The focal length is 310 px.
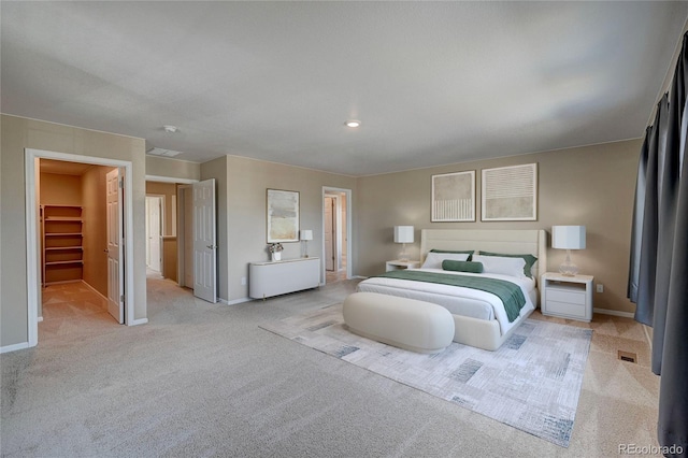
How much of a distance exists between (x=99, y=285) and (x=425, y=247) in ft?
20.5

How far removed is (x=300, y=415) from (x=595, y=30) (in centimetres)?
308

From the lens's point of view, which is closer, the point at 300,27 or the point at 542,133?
the point at 300,27

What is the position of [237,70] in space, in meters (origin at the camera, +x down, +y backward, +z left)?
(-1.19, -2.30, 0.80)

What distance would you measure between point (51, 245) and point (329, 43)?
26.8 ft

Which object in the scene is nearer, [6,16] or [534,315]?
[6,16]

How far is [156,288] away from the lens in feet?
20.9

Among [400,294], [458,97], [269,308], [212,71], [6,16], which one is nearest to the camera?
[6,16]

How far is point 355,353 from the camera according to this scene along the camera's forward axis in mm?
3137

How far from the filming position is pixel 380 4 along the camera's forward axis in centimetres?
162

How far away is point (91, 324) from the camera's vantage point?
4074 mm

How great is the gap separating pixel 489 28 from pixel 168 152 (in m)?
4.69

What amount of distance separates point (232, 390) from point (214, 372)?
404mm

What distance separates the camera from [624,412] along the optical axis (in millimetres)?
2141

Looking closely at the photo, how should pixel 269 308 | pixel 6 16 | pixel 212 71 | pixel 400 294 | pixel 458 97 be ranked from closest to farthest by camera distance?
1. pixel 6 16
2. pixel 212 71
3. pixel 458 97
4. pixel 400 294
5. pixel 269 308

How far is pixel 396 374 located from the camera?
2697 millimetres

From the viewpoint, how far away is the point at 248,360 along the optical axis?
2994 millimetres

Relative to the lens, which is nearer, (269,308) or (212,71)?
(212,71)

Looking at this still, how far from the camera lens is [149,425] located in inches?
80.6

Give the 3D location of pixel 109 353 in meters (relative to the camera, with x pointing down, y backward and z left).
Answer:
(1.28, -3.17, 2.42)

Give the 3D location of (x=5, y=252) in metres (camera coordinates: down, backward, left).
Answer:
(0.24, -3.22, 3.54)

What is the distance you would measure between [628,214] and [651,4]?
11.8 ft

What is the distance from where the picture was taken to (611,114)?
3.24 m
